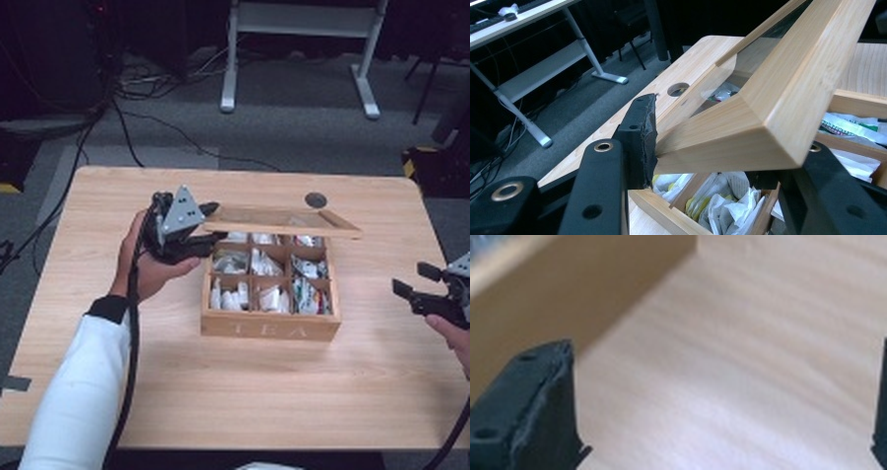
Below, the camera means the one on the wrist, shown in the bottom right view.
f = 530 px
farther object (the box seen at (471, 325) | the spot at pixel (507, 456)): box seen at (471, 325)
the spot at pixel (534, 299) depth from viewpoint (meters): 0.209
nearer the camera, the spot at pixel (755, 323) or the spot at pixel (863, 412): spot at pixel (863, 412)
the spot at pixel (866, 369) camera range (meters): 0.252
